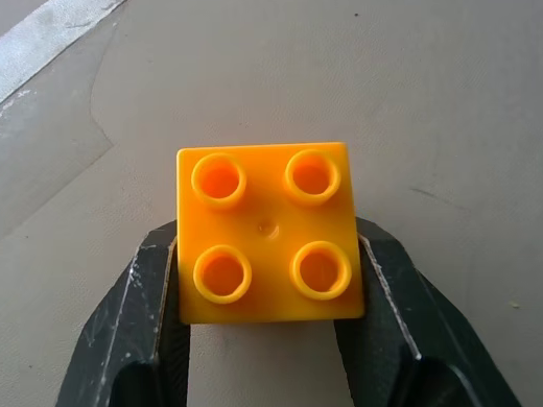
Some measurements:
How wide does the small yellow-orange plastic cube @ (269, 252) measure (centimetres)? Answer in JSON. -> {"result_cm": 3.4}
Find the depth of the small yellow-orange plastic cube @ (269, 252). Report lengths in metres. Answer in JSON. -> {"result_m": 0.076}
